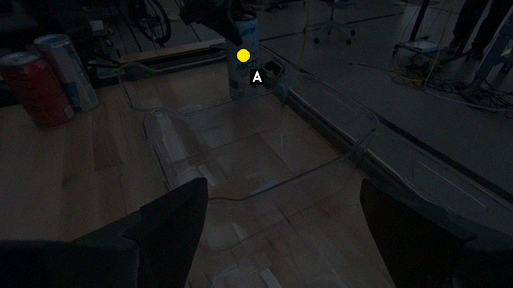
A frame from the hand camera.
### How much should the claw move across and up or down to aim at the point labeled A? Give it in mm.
41 millimetres to the left, 43 millimetres up

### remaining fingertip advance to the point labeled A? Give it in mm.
381 millimetres

